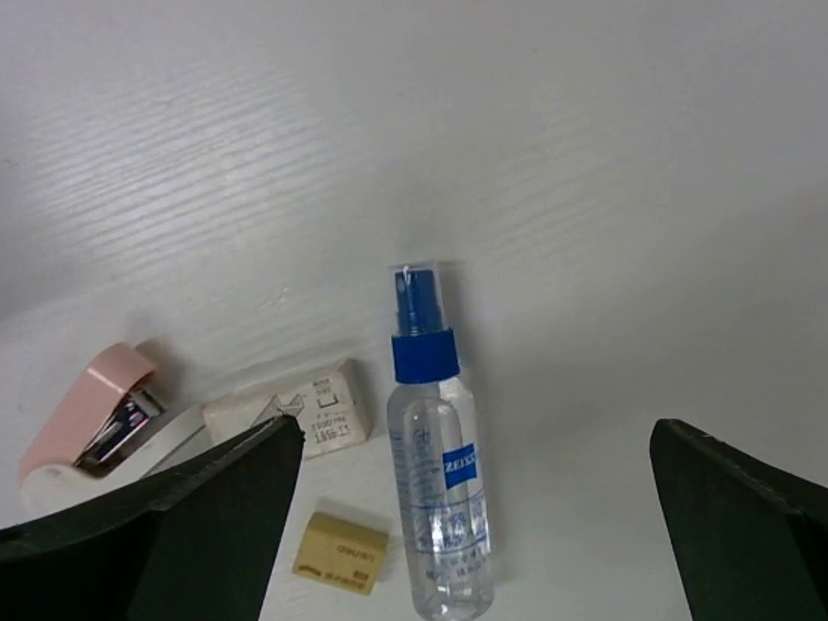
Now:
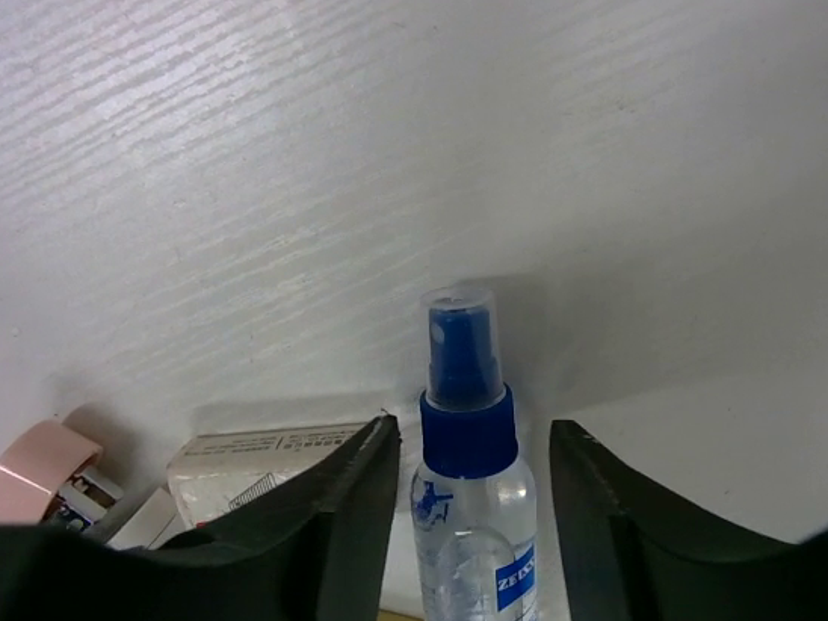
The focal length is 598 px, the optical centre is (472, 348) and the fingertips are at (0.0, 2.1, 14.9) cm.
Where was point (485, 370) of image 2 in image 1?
[434, 313]
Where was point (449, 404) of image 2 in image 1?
[411, 332]
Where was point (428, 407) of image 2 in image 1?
[396, 337]
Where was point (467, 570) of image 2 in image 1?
[425, 454]
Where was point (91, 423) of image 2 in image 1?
[154, 352]
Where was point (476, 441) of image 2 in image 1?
[430, 357]
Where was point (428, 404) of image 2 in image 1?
[396, 336]
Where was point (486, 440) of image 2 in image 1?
[436, 356]
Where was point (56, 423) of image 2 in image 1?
[129, 347]
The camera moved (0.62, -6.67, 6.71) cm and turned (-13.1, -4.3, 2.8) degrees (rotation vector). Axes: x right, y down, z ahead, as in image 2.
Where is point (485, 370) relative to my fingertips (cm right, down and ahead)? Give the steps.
Match in image 1: (434, 313)
Lens distortion: small
With the camera's turn undone = (434, 313) rotated by (13.1, 4.3, -2.8) degrees = (473, 173)
Disparity in y = 173 − 370 = -197 px
Pixels from centre = 173 − 348 = -175 px
Depth = (focal length × move down − pixels from centre × move ahead) / disparity = (598 × (-6.67) − (-175) × 6.71) / (-197) = (-3988.66 − (-1174.25)) / (-197) = -2814.41 / (-197) = 14.3 cm
Right of the camera = (x − centre x) × depth / focal length = (485 − 472) × 14.3 / 598 = 0.3 cm
Down from the camera = (y − centre y) × depth / focal length = (370 − 348) × 14.3 / 598 = 0.5 cm
Offset = (right, down, depth) − fingertips = (0.3, 0.5, 14.3) − (0.0, 2.1, 14.9) = (0.3, -1.6, -0.6) cm
Between the fingers? maybe
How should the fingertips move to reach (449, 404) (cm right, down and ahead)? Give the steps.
Match in image 1: (411, 332)
Lens distortion: small
With the camera's turn undone = (411, 332) rotated by (13.1, 4.3, -2.8) degrees = (451, 194)
Disparity in y = 194 − 404 = -210 px
Pixels from centre = 194 − 348 = -154 px
Depth = (focal length × move down − pixels from centre × move ahead) / disparity = (598 × (-6.67) − (-154) × 6.71) / (-210) = (-3988.66 − (-1033.34)) / (-210) = -2955.32 / (-210) = 14.1 cm
Right of the camera = (x − centre x) × depth / focal length = (449 − 472) × 14.1 / 598 = -0.5 cm
Down from the camera = (y − centre y) × depth / focal length = (404 − 348) × 14.1 / 598 = 1.3 cm
Offset = (right, down, depth) − fingertips = (-0.5, 1.3, 14.1) − (0.0, 2.1, 14.9) = (-0.5, -0.8, -0.8) cm
Between the fingers? maybe
